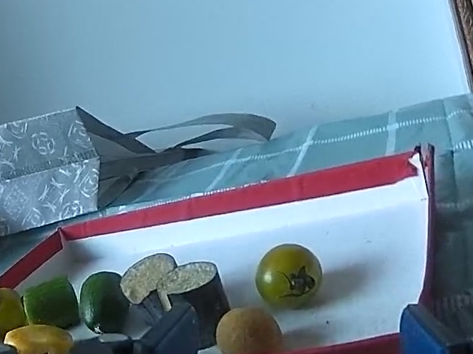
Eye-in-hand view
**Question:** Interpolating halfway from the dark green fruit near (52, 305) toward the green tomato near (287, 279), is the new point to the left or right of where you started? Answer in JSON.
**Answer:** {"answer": "right"}

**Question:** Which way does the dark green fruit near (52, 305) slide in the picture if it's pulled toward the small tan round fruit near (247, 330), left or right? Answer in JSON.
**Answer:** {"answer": "right"}

